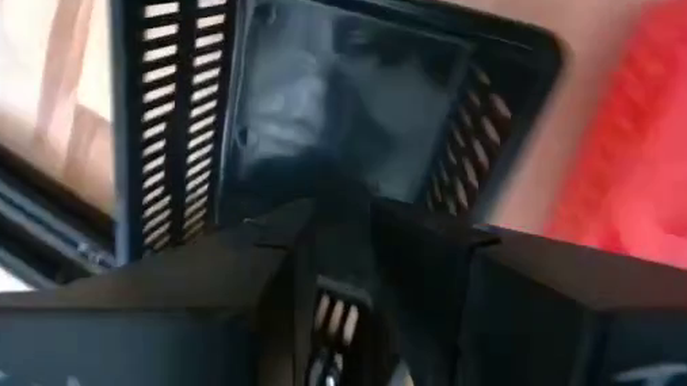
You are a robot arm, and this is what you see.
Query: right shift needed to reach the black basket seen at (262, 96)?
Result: no
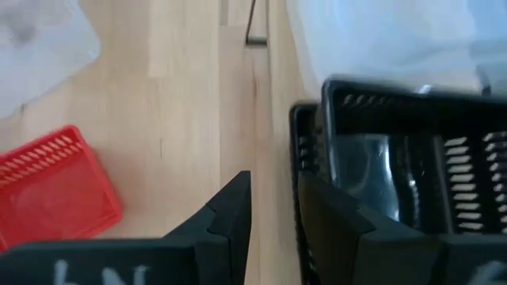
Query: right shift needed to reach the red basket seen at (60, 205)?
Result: no
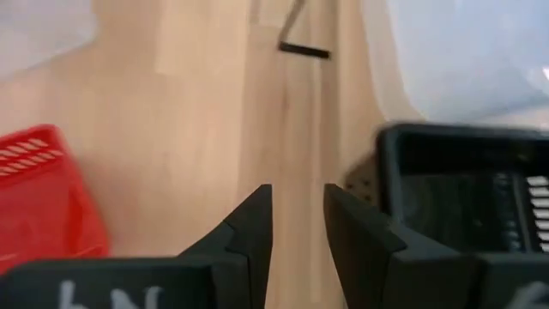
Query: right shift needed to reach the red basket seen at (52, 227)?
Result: no
